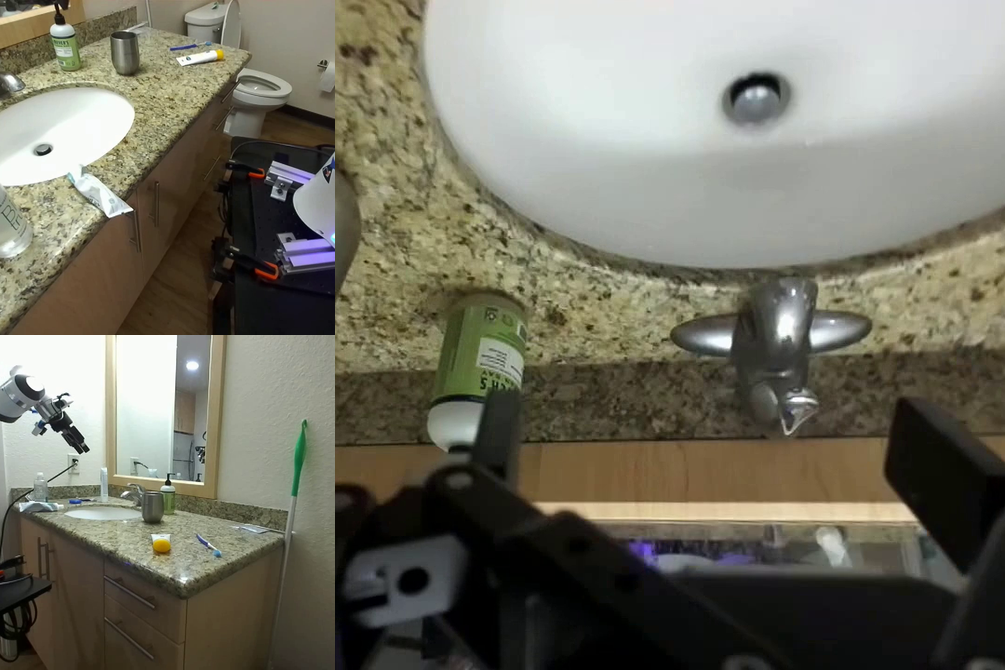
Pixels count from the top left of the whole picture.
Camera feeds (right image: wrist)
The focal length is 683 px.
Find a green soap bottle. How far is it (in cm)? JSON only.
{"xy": [482, 363], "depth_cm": 52.4}
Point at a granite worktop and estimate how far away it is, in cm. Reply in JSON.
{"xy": [398, 279], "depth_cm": 56.2}
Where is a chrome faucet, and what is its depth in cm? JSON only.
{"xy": [774, 343], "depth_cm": 46.0}
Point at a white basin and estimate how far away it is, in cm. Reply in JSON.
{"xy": [780, 204], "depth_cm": 49.1}
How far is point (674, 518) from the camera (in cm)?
55.9
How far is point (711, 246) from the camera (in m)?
0.526
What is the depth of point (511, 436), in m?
0.134
